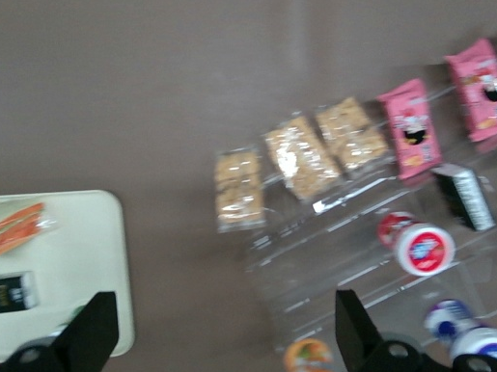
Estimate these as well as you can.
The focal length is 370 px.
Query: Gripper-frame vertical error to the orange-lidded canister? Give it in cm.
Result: down by 18.1
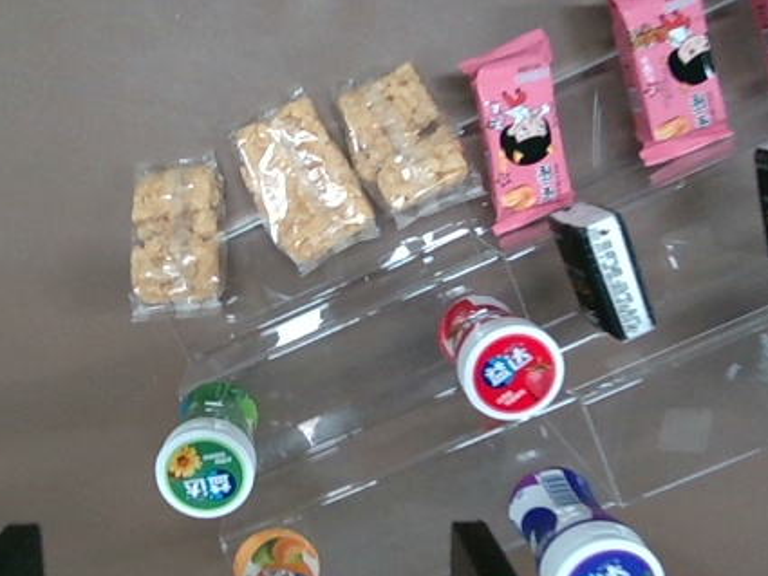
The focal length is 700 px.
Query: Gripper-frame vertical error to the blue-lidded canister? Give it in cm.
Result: down by 10.1
